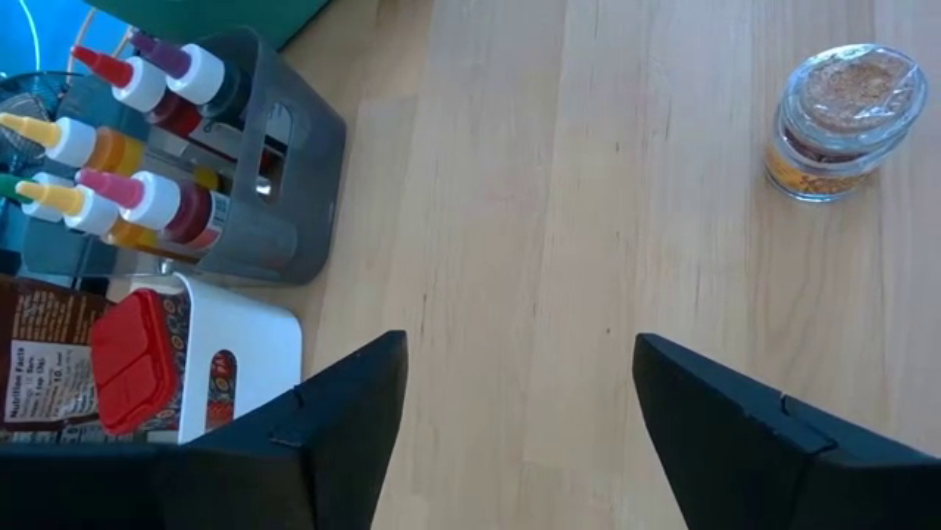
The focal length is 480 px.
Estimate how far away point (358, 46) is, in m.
0.341
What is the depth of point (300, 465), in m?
0.057
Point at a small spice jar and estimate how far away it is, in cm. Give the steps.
Pixel: (846, 118)
Edges: (792, 73), (883, 160)
Apparent size = sqrt((883 - 792)^2 + (160 - 73)^2) = 126 px
Physical size: about 4.4 cm
Distance from the camera = focal length * physical size / apparent size = 480 * 4.4 / 126 = 16.8 cm
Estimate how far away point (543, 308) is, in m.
0.242
